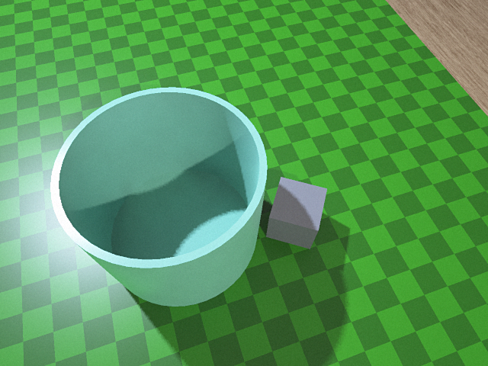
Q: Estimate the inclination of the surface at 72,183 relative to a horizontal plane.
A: 89°
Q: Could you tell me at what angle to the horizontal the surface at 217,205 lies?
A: 0°
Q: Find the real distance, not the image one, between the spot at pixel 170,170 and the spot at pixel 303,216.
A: 4.9 inches
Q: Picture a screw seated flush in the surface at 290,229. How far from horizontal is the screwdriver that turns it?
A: 0°
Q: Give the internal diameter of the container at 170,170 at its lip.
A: 4.5 inches
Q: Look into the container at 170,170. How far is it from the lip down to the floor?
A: 3.6 inches
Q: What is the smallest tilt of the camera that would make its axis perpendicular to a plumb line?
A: 59°
